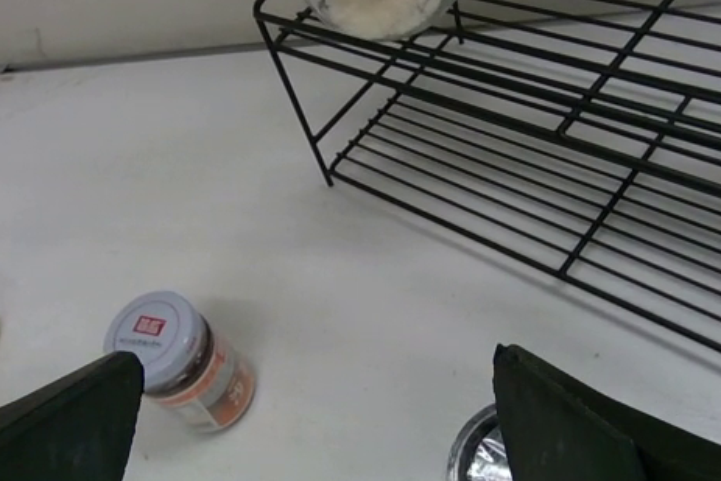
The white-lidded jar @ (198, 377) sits 244 millimeters from the gripper's fingertips.
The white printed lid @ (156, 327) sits 245 millimeters from the gripper's fingertips.
